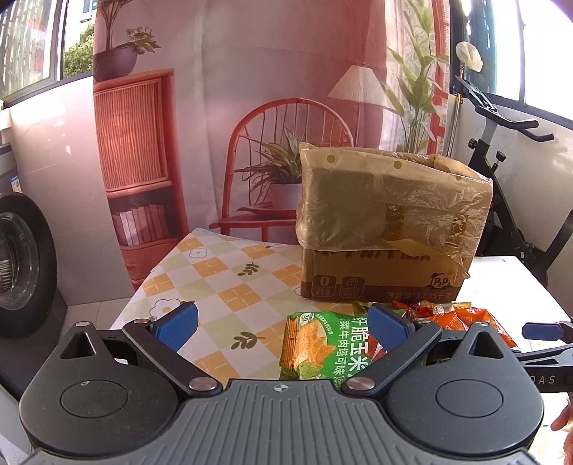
Has the printed backdrop at 250,72 got more than 100 cm of space between it and the camera? Write 1 for yes and 0 for no.
=> 0
Between pixel 125,304 and the red chair at 282,142, which is nearer the lens?
=> red chair at 282,142
Tell me how far into the scene the pale tiled floor at 89,315 sits, measured from the camera. [centimetres] Round it. Just the number.
=> 97
How far is the rattan cabinet at 132,136 from me, looking through this camera? [centimetres] Round it. Just the number.
=> 54
